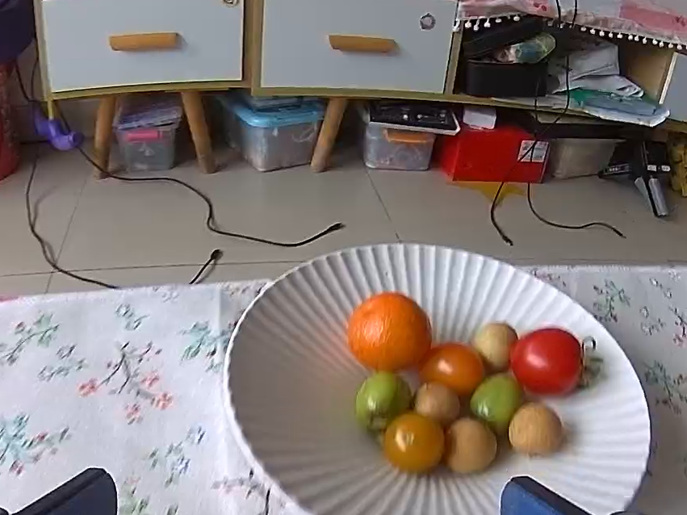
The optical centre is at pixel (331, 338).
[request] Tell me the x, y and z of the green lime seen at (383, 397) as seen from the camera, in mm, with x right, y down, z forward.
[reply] (35, 27, 279)
